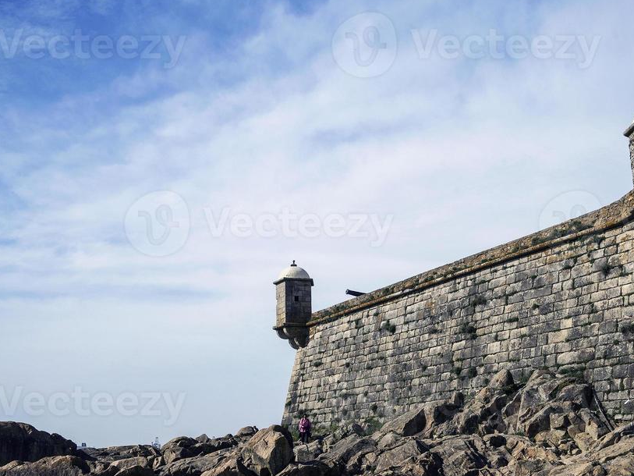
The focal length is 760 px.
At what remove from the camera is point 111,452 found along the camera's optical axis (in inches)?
1053

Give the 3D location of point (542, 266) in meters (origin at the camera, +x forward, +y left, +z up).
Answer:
(18.28, -5.54, -0.71)

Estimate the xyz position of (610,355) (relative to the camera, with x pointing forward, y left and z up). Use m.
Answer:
(15.57, -6.20, -2.49)

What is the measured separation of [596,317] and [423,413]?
15.0 feet

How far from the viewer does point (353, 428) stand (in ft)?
72.2

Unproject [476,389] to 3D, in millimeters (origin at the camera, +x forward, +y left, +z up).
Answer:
(18824, -4010, -3830)

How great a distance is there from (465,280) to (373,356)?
4.44 metres

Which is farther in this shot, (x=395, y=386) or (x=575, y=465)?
(x=395, y=386)

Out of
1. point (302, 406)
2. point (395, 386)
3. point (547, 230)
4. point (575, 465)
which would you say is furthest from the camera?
point (302, 406)

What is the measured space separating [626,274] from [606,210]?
66.3 inches

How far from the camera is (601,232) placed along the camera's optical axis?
16.7m

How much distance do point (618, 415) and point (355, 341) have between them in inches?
430

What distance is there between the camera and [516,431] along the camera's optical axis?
1500 centimetres

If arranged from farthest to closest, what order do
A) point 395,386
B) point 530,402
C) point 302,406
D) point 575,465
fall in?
point 302,406, point 395,386, point 530,402, point 575,465

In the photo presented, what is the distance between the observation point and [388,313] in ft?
77.3

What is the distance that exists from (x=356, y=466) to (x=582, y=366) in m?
5.37

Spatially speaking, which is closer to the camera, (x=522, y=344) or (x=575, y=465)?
(x=575, y=465)

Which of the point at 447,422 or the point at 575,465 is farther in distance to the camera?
the point at 447,422

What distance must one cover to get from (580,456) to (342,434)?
36.7 feet

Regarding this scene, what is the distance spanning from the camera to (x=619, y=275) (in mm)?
15988

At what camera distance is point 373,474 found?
13.9 m

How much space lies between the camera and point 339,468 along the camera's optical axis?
15.1m

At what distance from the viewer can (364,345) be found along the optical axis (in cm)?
2421
